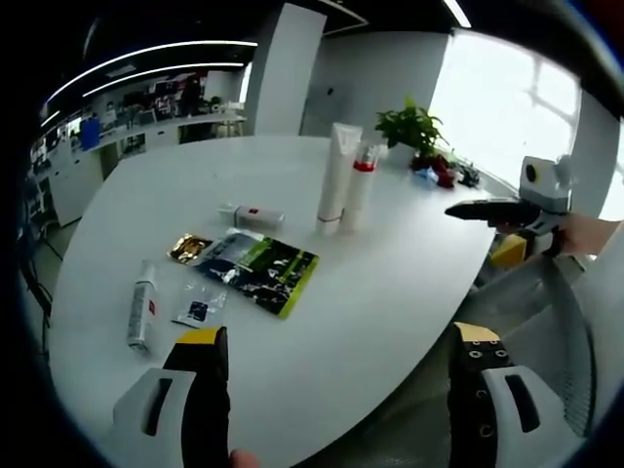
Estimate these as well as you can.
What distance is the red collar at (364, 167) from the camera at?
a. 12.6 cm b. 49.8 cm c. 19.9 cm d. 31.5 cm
d
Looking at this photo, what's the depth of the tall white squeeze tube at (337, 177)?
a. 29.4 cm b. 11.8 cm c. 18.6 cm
a
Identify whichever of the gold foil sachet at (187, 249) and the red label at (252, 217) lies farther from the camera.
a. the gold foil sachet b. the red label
b
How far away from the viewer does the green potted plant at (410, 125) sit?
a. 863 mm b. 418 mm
a
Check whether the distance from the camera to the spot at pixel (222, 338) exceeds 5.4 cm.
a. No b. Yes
b
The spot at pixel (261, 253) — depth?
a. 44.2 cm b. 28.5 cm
b
